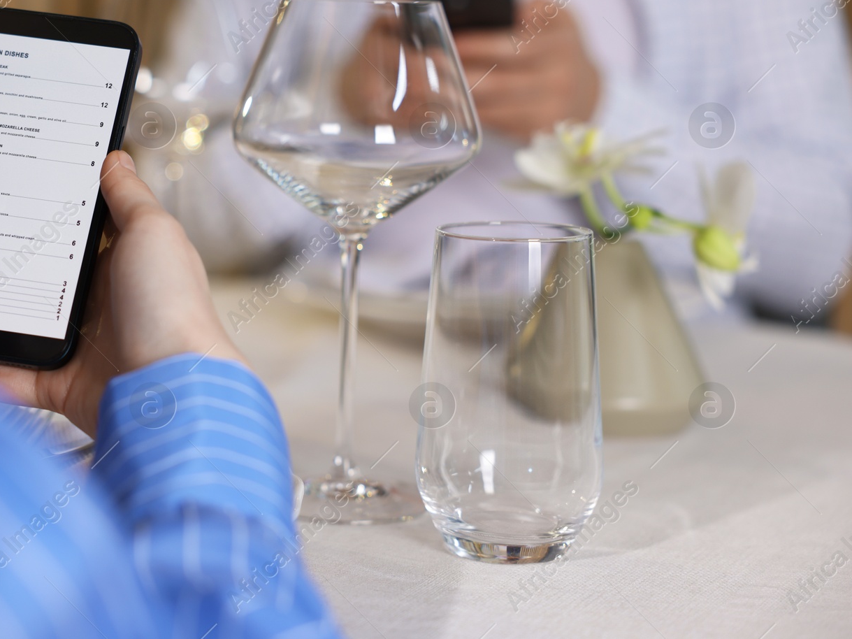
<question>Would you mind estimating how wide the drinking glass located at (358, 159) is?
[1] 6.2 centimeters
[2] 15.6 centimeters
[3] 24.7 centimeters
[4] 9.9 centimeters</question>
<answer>[4]</answer>
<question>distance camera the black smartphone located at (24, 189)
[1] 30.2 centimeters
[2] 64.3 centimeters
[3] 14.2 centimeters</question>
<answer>[2]</answer>
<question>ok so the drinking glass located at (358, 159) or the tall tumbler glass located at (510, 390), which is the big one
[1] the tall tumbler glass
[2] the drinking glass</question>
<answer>[2]</answer>
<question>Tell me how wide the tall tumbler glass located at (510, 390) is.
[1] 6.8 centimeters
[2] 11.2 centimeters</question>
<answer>[1]</answer>
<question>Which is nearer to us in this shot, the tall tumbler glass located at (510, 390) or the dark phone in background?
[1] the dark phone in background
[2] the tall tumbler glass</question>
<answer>[2]</answer>
